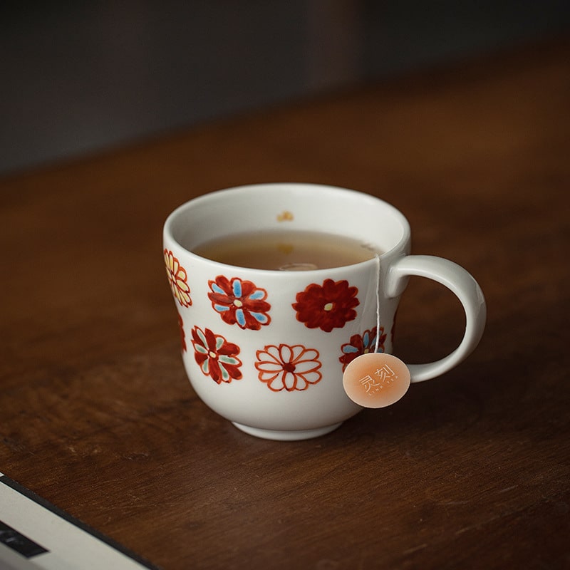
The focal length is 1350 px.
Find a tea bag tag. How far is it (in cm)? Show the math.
Location: (376, 380)
Opposite edges: (343, 382), (410, 377)
Apparent size = √((410 − 343)² + (382 − 377)²) = 67 px
Real size ≈ 2.4 cm
Distance = focal length × real size / apparent size = 1350 × 2.4 / 67 = 48.4 cm
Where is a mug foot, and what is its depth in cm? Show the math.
Location: (286, 432)
Opposite edges: (231, 422), (340, 425)
Apparent size = √((340 − 231)² + (425 − 422)²) = 109 px
Real size ≈ 4.0 cm
Distance = focal length × real size / apparent size = 1350 × 4.0 / 109 = 49.5 cm
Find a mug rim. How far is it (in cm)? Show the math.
Location: (297, 186)
Opposite edges: (167, 220), (408, 226)
Apparent size = √((408 − 167)² + (226 − 220)²) = 241 px
Real size ≈ 9.0 cm
Distance = focal length × real size / apparent size = 1350 × 9.0 / 241 = 50.4 cm
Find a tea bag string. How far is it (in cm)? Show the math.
Location: (377, 303)
Opposite edges: (377, 254), (377, 351)
Apparent size = 351 − 254 = 97 px
Real size ≈ 3.5 cm
Distance = focal length × real size / apparent size = 1350 × 3.5 / 97 = 48.7 cm
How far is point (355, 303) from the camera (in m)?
0.468
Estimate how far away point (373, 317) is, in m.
0.477
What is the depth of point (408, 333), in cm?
57.5
